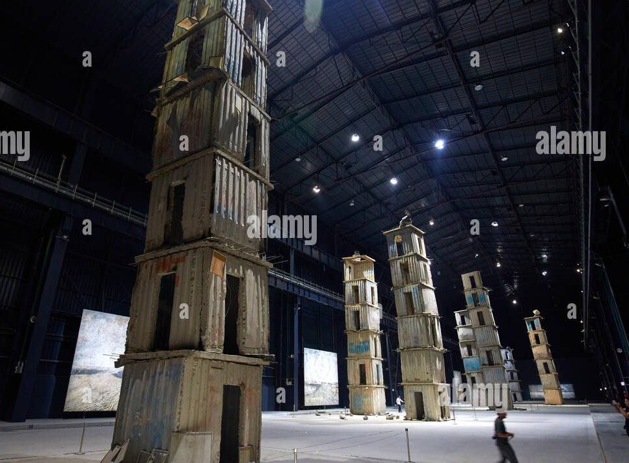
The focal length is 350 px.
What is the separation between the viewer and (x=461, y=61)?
2389 centimetres

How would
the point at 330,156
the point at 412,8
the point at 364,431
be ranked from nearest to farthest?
the point at 364,431
the point at 412,8
the point at 330,156

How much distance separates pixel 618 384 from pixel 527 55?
116 feet

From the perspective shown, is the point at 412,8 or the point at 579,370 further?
the point at 579,370

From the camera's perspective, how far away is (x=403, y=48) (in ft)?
76.6

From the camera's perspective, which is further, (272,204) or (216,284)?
(272,204)

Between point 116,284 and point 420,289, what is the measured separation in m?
21.2

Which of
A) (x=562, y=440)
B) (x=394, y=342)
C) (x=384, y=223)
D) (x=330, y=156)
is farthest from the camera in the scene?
(x=394, y=342)

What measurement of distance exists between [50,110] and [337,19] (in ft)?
58.0

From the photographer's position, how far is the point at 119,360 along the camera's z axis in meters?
7.49

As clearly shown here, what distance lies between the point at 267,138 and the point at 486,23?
17669mm

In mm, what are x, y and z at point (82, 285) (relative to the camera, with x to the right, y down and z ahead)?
(-15011, 3513, 20727)

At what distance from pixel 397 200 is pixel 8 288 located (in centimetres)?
3343

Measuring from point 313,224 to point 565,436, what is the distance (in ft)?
94.4

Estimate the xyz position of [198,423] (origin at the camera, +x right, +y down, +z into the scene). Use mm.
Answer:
(-2244, 3707, 6206)

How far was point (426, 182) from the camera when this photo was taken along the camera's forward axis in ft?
118

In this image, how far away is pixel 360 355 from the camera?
27.2m

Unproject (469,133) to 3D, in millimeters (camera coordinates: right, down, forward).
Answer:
(11705, -7377, 28740)

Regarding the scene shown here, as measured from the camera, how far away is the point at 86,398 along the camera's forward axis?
18344 millimetres

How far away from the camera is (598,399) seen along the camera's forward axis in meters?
55.7

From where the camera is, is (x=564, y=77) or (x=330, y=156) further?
(x=330, y=156)

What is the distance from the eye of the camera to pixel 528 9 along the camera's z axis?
2080 centimetres

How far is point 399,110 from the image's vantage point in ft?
94.6
